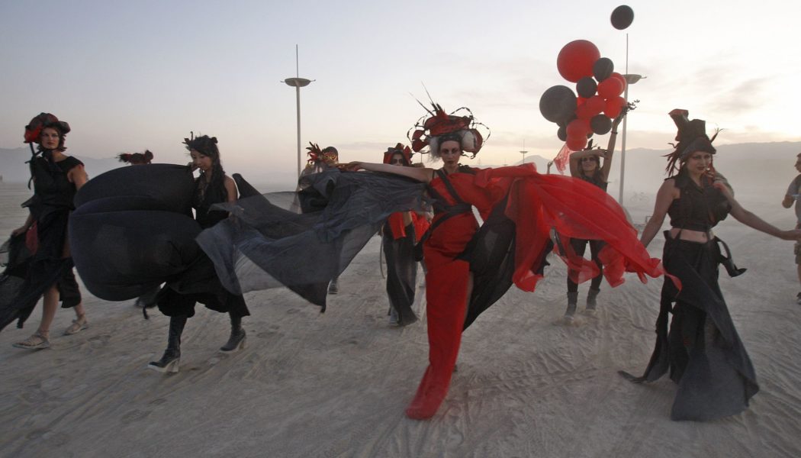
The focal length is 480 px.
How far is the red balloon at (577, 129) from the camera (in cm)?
613.3
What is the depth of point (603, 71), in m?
5.898
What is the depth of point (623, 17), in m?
6.078
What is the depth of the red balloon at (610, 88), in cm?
584.8
